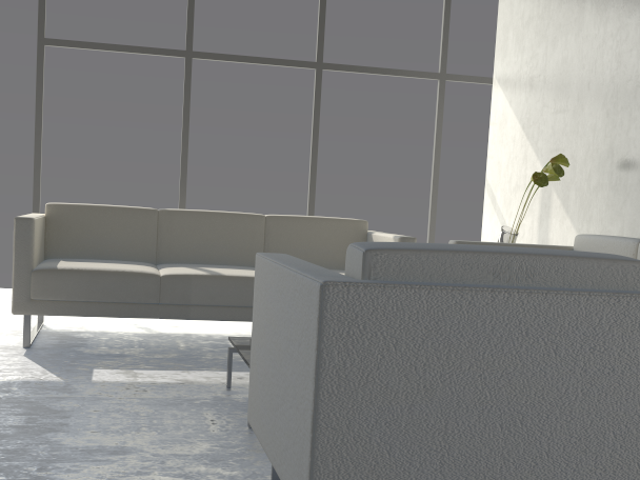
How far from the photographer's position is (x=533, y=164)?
552cm

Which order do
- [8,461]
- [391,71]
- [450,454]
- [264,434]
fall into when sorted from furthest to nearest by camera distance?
[391,71], [8,461], [264,434], [450,454]

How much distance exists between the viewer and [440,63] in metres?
7.18

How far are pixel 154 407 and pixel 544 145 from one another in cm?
310

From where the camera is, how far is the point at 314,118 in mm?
6997

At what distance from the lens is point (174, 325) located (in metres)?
5.22

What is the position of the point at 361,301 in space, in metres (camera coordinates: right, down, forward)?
(0.07, 0.11, 1.60)

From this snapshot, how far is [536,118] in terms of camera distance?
5.51 meters

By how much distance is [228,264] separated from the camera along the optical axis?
496 cm

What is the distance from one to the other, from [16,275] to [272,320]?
245cm

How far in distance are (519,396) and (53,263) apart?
313 cm

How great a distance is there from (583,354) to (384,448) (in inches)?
15.9

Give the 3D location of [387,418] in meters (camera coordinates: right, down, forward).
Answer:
(0.12, 0.31, 1.62)

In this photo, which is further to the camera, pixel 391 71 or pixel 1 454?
pixel 391 71

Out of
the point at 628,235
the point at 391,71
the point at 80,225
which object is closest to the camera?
the point at 628,235

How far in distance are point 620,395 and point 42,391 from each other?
2249 millimetres

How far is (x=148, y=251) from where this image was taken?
192 inches

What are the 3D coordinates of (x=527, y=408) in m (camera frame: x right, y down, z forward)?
(0.38, 0.31, 1.67)

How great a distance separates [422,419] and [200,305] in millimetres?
2818

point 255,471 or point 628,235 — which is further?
point 628,235

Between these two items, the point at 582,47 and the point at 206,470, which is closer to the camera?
the point at 206,470

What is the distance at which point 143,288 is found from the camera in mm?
4273

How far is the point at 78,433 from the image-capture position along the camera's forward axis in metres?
2.76
